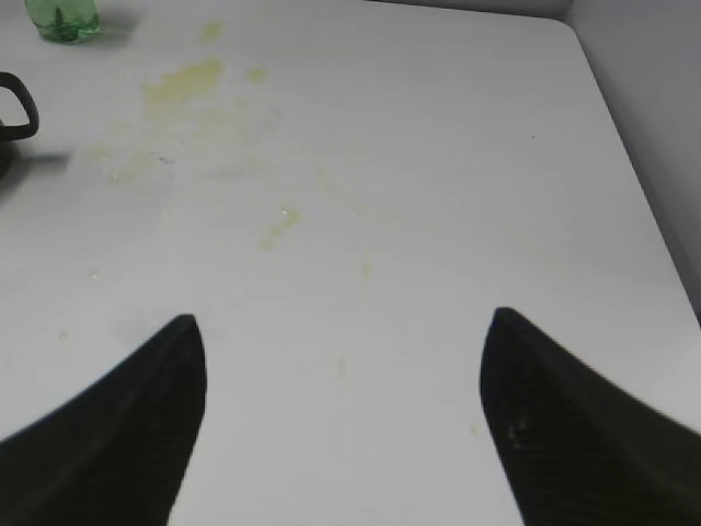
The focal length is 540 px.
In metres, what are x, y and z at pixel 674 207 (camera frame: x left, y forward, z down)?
(-0.267, 0.451, -0.029)

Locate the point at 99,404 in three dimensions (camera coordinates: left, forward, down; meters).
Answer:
(0.038, 0.082, 0.024)

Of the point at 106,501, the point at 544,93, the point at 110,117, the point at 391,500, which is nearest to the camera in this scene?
the point at 106,501

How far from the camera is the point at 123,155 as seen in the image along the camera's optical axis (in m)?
0.432

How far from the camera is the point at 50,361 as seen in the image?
12.68 inches

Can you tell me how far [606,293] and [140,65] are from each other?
17.69 inches

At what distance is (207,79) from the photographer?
505 millimetres

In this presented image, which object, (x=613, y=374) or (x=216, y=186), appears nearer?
(x=613, y=374)

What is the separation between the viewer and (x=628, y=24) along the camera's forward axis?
0.527 m

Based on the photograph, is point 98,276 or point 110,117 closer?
point 98,276

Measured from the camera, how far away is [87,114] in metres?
0.460

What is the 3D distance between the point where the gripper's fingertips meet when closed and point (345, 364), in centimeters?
22.2

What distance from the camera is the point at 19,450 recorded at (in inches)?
2.76

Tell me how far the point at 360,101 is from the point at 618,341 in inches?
11.69

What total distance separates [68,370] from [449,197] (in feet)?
0.963

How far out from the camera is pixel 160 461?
0.094 m

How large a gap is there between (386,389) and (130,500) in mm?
259

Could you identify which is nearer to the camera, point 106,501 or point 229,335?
point 106,501

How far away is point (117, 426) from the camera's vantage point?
77 millimetres

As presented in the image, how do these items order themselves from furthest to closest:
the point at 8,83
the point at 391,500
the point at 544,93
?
the point at 544,93 > the point at 8,83 > the point at 391,500

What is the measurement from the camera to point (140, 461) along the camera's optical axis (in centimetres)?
8.5

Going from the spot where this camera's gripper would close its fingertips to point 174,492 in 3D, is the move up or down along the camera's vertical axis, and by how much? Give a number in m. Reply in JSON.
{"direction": "down", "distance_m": 0.022}

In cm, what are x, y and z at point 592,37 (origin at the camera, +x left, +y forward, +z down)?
(-25.9, 58.7, -22.2)

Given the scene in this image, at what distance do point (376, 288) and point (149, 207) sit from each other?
0.179m

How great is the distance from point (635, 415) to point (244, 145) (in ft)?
1.346

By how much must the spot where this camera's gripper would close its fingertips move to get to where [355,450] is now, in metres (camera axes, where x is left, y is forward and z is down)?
(-0.003, 0.185, 0.092)

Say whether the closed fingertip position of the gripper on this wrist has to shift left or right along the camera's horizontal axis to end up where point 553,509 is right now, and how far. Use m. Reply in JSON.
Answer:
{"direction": "right", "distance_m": 0.034}
